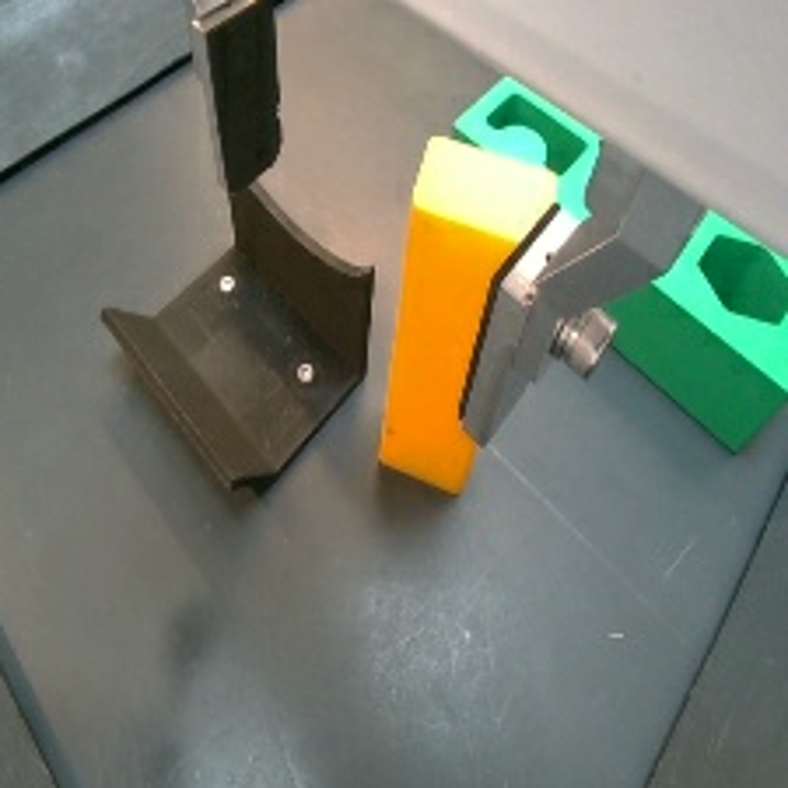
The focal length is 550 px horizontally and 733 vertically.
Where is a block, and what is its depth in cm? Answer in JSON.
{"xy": [471, 208], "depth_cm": 19.3}
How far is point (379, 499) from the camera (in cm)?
30.8
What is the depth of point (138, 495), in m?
0.31
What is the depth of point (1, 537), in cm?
29.8
